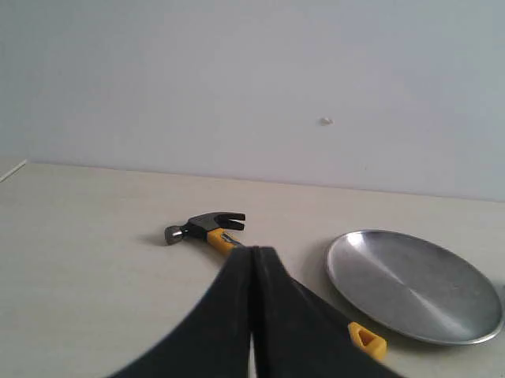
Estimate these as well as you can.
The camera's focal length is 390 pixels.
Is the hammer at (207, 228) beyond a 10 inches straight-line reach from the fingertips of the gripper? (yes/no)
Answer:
Yes.
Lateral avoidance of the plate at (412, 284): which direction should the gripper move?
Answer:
Left.
